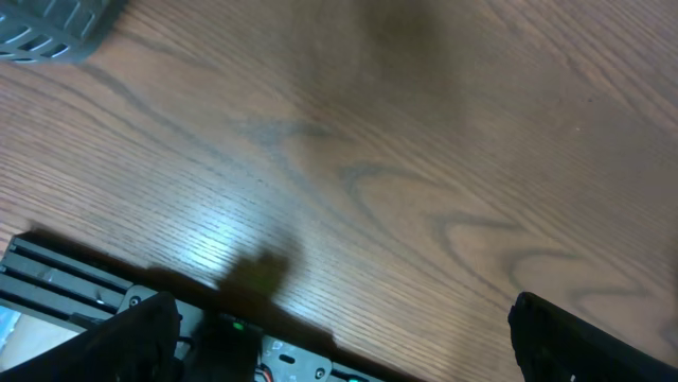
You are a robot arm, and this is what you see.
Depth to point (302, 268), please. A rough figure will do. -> ~350 mm
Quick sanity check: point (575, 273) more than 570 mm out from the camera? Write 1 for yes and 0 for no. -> 0
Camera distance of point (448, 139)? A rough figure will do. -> ~363 mm
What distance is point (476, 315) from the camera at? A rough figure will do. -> ~385 mm
